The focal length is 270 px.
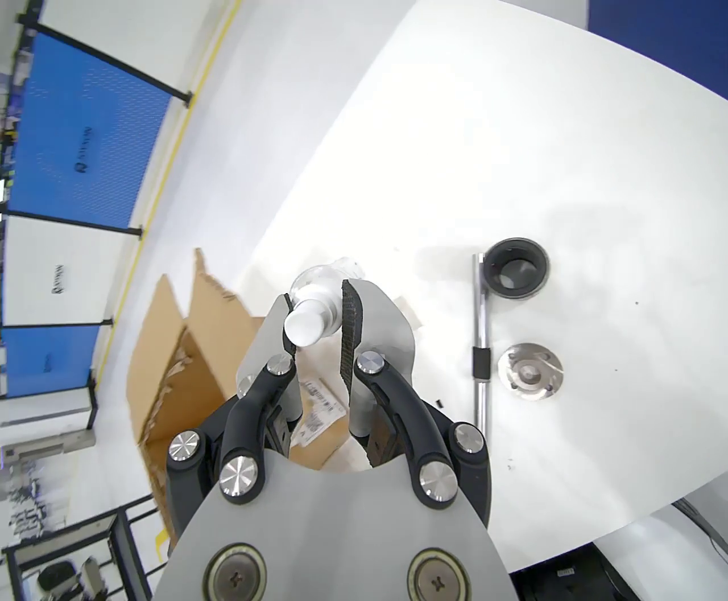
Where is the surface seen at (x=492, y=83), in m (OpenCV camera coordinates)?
(0.175, -0.245, 0.291)

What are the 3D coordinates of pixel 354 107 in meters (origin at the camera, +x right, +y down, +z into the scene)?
(0.020, -0.295, 0.414)

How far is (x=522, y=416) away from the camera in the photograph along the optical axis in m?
0.266

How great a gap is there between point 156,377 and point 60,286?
11.694ft

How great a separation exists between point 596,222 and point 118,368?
13.931 feet

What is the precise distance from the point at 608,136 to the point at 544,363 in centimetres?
22.3

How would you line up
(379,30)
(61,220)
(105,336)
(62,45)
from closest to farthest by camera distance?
(379,30)
(62,45)
(61,220)
(105,336)

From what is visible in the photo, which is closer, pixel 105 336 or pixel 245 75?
pixel 245 75

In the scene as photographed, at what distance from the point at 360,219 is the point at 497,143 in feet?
0.647

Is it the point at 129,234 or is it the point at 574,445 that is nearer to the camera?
the point at 574,445

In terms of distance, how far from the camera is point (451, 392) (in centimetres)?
31.3

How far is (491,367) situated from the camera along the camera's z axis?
0.282m

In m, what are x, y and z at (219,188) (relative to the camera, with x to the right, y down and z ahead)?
(-0.857, -0.754, 1.906)

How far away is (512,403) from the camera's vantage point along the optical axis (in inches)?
10.74

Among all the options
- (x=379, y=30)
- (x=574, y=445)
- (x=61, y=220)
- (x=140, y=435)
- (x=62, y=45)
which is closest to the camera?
(x=574, y=445)

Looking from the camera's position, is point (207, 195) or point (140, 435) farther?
point (207, 195)

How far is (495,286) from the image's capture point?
0.745 ft

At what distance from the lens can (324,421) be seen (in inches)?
14.03

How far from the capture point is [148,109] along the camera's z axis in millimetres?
2133

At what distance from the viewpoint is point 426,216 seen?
0.340 meters

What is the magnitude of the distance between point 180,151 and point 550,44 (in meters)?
2.800

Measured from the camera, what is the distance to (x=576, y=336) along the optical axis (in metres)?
0.241

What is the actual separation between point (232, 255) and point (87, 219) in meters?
1.818
